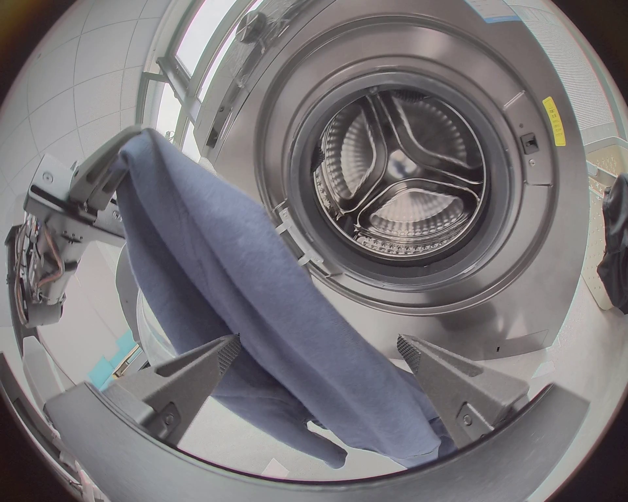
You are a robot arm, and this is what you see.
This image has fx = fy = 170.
more distant: the point at [363, 299] or the point at [232, 136]:
The point at [363, 299]
camera distance difference the point at [415, 214] vs the point at [424, 315]:
0.166 m
the point at [361, 289] or the point at [438, 222] farther away:
The point at [438, 222]
